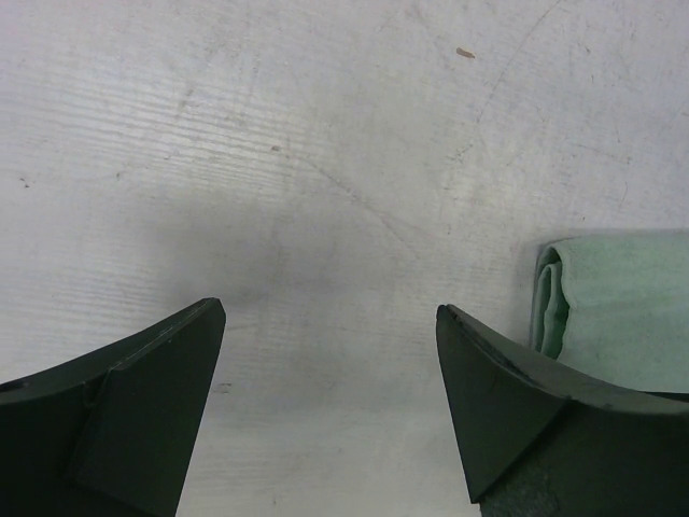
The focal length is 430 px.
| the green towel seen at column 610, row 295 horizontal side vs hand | right |
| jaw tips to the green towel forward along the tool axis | 9.3 cm |
